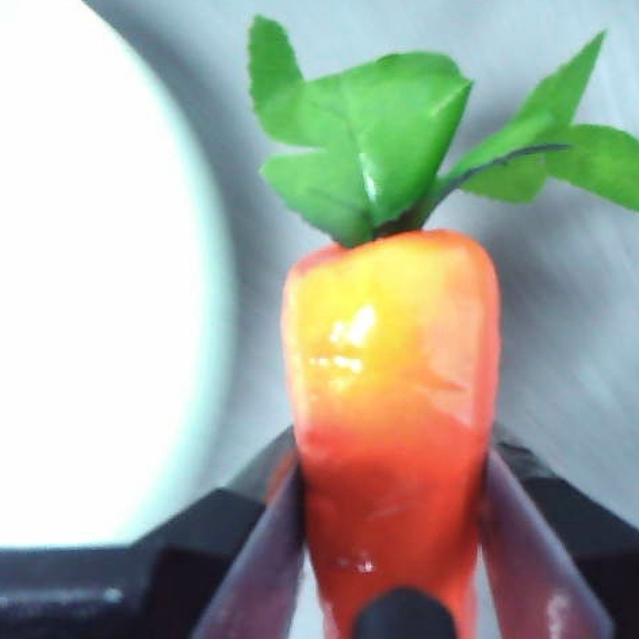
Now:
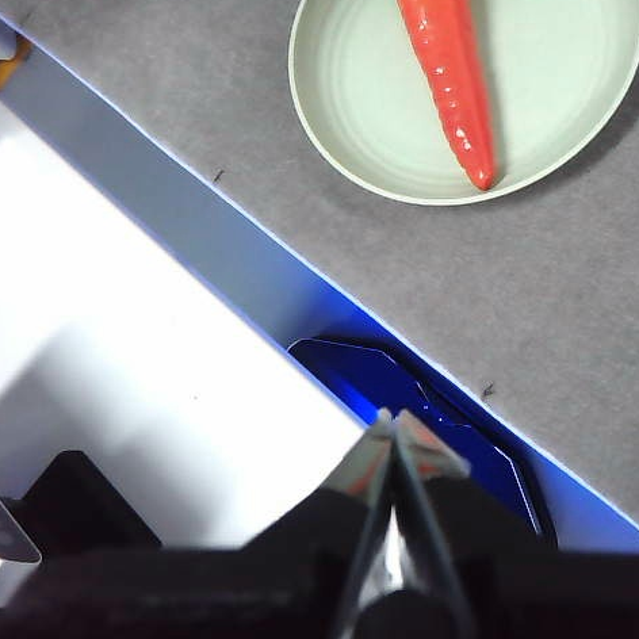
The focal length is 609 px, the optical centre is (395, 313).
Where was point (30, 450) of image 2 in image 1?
out of view
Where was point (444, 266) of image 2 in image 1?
out of view
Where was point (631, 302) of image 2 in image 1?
out of view
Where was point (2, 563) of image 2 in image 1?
out of view
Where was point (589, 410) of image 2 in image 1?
out of view
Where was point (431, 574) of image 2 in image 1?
on the gripper
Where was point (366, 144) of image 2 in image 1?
out of view
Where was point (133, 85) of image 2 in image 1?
out of view
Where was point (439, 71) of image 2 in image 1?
out of view
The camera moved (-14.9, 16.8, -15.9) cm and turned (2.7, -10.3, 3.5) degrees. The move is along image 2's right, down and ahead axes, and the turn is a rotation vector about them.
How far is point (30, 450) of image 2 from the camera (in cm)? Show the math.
Same point in image 1: out of view, so can't triangulate
Estimated depth ≈ 39.1 cm
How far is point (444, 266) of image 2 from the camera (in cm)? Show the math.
Same point in image 1: out of view, so can't triangulate
Estimated depth ≈ 34.6 cm
